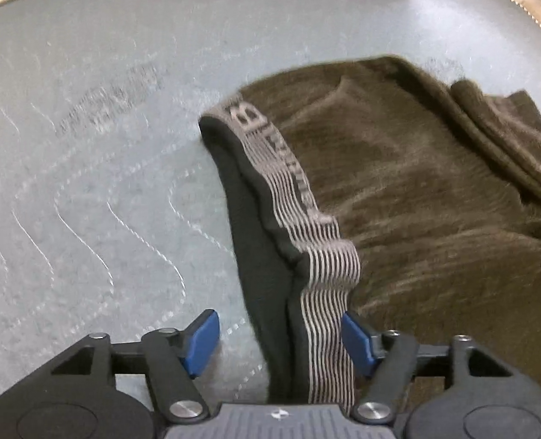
Operator: What's the camera's distance to the brown pants at (440, 193)? Tell me briefly.
Robot: 25.2 cm from the camera.
Operator: Work out how far the grey quilted worktop at (76, 167) is from the camera's viewpoint. Tell me briefly.
Robot: Looks like 24.0 cm.
Operator: For the striped waistband at (325, 296) and the point at (396, 28), whose distance to the camera is larger? Tell me briefly.
Robot: The point at (396, 28) is more distant.
Operator: From the camera, how far is the point at (486, 48)? Tell me briefly.
Robot: The point at (486, 48) sits about 45.8 cm away.
